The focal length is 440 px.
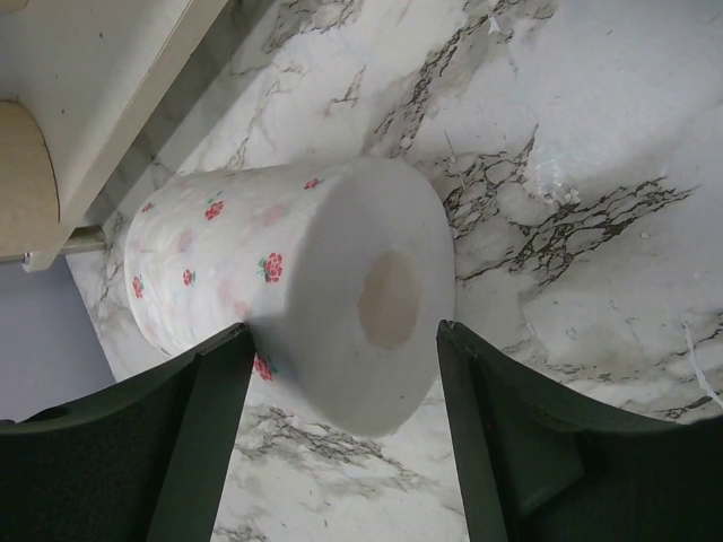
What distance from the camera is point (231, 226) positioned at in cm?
15.5

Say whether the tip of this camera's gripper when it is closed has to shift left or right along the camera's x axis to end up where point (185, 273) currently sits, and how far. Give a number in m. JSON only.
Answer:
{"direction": "left", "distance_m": 0.059}

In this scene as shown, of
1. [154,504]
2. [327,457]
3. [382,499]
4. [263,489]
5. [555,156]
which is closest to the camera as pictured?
[154,504]

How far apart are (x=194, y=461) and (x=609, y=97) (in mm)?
175

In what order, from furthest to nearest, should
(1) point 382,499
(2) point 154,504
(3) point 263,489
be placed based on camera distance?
(3) point 263,489 > (1) point 382,499 > (2) point 154,504

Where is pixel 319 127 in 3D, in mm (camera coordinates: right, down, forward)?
(-25, -82, 241)

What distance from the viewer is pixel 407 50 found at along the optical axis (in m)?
0.200

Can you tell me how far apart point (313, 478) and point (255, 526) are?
0.380 ft

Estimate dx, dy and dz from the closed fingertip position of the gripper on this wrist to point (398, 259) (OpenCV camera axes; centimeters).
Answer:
(2.0, -2.5, 2.1)

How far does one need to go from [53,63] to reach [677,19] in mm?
325

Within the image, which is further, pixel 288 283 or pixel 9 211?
pixel 9 211

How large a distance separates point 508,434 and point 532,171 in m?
0.130

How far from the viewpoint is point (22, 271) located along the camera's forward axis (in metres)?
0.500

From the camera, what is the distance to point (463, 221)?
0.203 meters

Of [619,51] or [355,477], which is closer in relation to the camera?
[619,51]

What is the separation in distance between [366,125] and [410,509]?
0.732ft

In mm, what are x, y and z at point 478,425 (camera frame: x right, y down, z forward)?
(26, 34, 100)

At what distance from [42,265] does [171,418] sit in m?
0.400

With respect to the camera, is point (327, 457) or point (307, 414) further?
point (327, 457)

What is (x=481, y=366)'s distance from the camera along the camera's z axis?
0.334 feet

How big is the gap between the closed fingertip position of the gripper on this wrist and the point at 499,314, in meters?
0.087

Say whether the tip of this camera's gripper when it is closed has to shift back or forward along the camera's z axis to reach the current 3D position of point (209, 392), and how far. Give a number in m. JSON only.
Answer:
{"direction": "back", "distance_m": 0.042}

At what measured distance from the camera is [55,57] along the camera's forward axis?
0.267 m

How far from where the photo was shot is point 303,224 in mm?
135

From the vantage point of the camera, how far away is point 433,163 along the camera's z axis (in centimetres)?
20.5

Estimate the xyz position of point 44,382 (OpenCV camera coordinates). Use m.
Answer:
(-0.354, 0.116, 0.483)

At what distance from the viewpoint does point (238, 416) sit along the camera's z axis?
13.2cm
